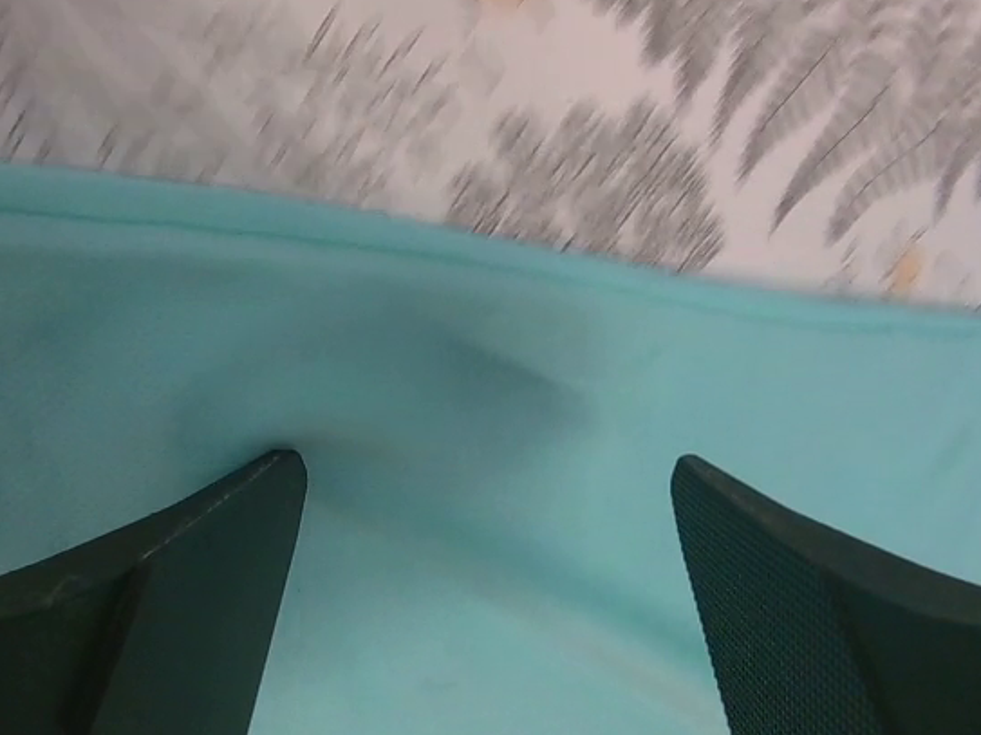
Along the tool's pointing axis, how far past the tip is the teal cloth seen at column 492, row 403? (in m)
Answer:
Something like 0.021 m.
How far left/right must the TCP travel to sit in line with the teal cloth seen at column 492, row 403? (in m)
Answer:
It comes to 0.002 m right.
